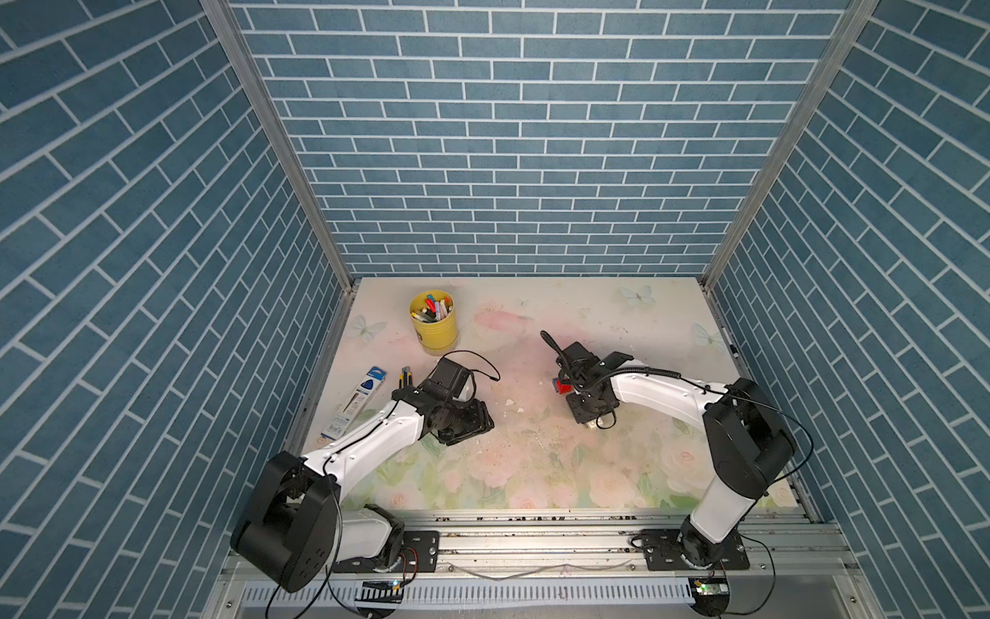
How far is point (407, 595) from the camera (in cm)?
71.2
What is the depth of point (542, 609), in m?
0.70
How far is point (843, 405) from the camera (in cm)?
77.1
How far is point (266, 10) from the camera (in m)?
0.72
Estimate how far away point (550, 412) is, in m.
0.95
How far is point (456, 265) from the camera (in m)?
1.24
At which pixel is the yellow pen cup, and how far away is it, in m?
(433, 313), 1.009 m
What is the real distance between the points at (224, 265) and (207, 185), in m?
0.15
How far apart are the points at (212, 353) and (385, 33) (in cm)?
70.0
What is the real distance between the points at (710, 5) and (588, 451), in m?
0.94
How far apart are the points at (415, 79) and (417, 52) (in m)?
0.05
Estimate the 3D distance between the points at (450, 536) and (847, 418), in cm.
83.7
